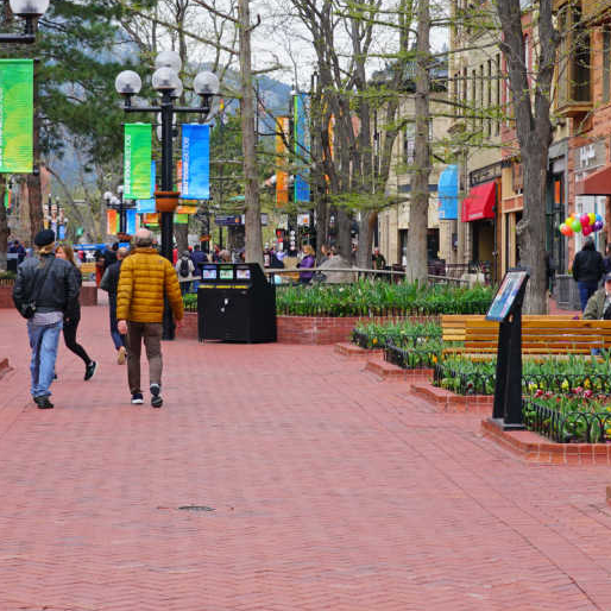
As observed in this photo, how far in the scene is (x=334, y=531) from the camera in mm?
11392

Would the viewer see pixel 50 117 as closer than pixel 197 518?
No

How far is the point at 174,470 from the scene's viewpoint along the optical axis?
47.0 feet

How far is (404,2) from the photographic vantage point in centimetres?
3886

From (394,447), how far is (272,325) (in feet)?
52.1

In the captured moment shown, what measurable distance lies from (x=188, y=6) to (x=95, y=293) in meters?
11.3

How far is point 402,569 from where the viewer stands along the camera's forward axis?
400 inches

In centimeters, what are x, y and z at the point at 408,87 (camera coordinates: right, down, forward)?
(214, -453, 4171)

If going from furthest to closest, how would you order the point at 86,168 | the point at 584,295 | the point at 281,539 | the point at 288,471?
the point at 86,168
the point at 584,295
the point at 288,471
the point at 281,539

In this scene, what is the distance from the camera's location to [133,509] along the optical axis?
1223cm

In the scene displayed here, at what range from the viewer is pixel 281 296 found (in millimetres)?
33583

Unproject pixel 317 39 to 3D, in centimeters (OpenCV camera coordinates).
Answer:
(26, -539, 4054)

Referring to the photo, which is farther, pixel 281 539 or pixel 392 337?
pixel 392 337

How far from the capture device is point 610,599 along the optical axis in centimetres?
930

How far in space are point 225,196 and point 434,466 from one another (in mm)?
62219

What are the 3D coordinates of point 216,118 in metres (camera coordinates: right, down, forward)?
(-2.75, -5.82, 62.24)

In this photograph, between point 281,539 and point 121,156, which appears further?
point 121,156

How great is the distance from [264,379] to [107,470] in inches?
374

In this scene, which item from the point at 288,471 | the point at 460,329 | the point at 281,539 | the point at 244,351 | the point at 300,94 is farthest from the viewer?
the point at 300,94

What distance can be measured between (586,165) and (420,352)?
30712 millimetres

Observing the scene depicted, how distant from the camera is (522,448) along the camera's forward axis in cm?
1502

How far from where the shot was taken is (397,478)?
13.9 metres

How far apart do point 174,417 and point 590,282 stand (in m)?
19.1
